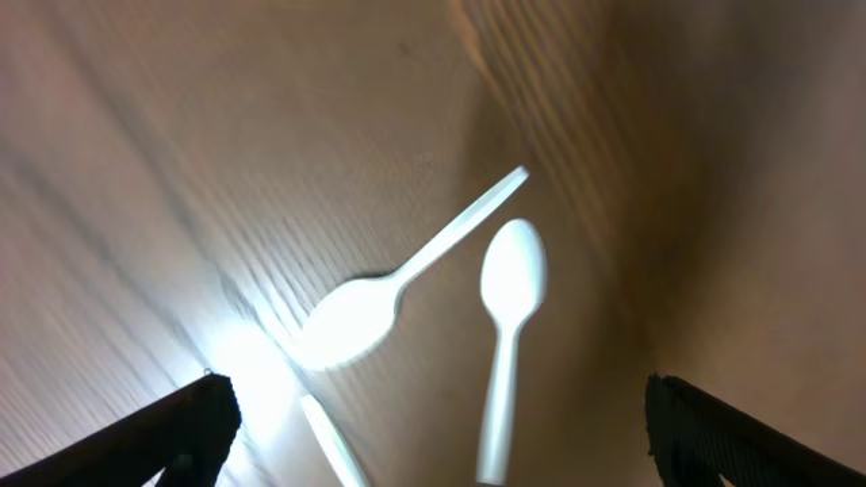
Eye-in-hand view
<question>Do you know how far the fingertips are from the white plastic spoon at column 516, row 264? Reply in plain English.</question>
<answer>17.9 centimetres.</answer>
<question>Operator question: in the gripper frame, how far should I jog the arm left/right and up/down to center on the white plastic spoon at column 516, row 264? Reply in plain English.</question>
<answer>Go 4.9 centimetres to the right and 5.6 centimetres down.</answer>
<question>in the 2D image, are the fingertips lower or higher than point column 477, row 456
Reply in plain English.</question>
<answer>The fingertips are higher in the 2D image.</answer>
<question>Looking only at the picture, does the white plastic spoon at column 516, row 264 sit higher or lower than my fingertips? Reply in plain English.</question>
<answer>In the picture, the white plastic spoon at column 516, row 264 appears higher than the fingertips.</answer>
